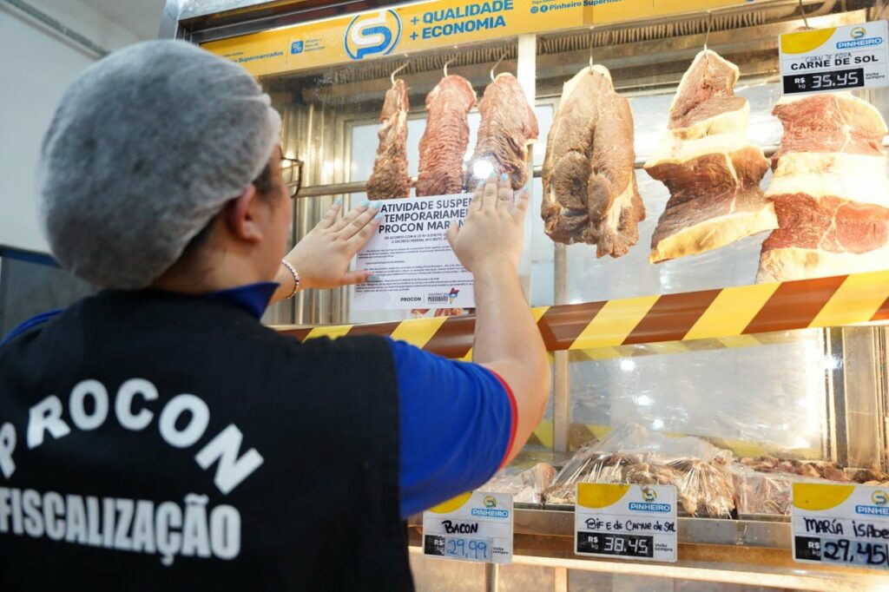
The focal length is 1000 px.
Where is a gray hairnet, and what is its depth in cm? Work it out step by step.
Location: (148, 158)
Edges: (59, 261), (231, 62)
Apparent span = √((231 - 59)² + (261 - 62)²) = 263 px
Real span ≈ 28.6 cm
Distance from the camera = focal length · real span / apparent span = 1000 · 28.6 / 263 = 108.7 cm
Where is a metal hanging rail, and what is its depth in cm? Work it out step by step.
Location: (362, 185)
Edges: (291, 185), (774, 149)
Apparent span = √((774 - 291)² + (185 - 149)²) = 484 px
Real span ≈ 98.2 cm
Distance from the camera = focal length · real span / apparent span = 1000 · 98.2 / 484 = 202.9 cm
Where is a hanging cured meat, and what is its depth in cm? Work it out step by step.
Location: (707, 165)
Edges: (704, 251), (713, 51)
Apparent span = √((713 - 704)² + (251 - 51)²) = 200 px
Real span ≈ 34.3 cm
Distance from the camera = focal length · real span / apparent span = 1000 · 34.3 / 200 = 171.5 cm
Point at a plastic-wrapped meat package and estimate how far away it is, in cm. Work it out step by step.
Location: (652, 470)
Edges: (568, 463), (730, 476)
Apparent span = √((730 - 568)² + (476 - 463)²) = 163 px
Real span ≈ 26.7 cm
Distance from the camera = focal length · real span / apparent span = 1000 · 26.7 / 163 = 163.8 cm
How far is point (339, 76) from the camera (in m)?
2.067
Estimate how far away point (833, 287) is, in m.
1.459
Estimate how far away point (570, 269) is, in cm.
218.3
